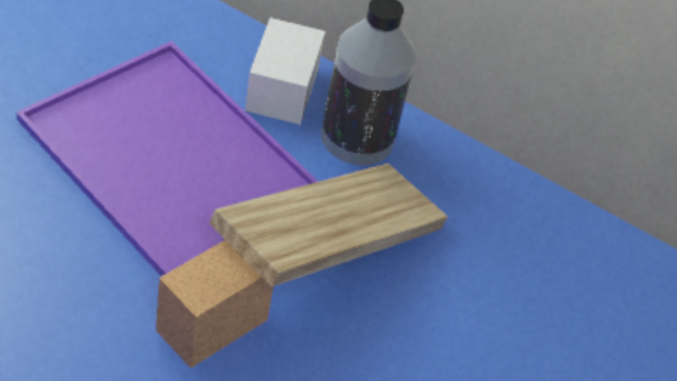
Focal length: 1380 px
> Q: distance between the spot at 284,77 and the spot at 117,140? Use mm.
159
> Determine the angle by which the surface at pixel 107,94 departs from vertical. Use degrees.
90
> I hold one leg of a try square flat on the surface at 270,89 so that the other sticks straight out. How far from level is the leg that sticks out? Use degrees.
0
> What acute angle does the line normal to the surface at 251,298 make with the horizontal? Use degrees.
0
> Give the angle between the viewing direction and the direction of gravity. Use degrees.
42
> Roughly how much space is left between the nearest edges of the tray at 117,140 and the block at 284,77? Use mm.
7
